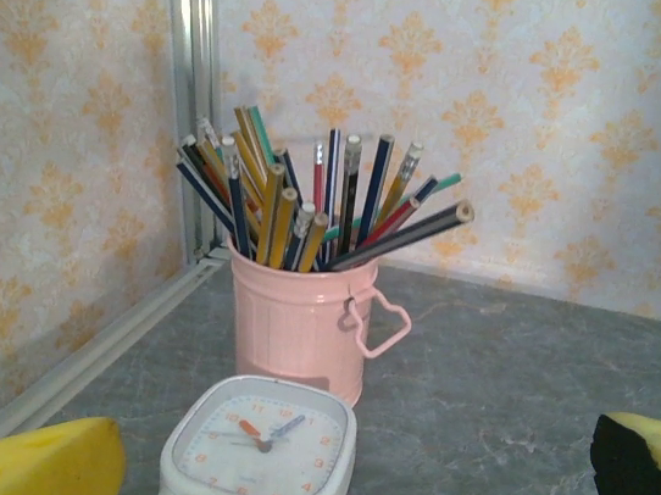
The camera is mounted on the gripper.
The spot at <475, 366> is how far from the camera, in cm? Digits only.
37.9
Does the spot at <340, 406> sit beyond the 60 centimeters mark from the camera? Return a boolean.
false
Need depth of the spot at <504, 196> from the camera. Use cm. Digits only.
49.1
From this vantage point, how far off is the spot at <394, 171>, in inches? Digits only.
20.2
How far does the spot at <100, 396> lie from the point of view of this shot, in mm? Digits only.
323
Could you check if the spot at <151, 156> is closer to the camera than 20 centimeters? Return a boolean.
false
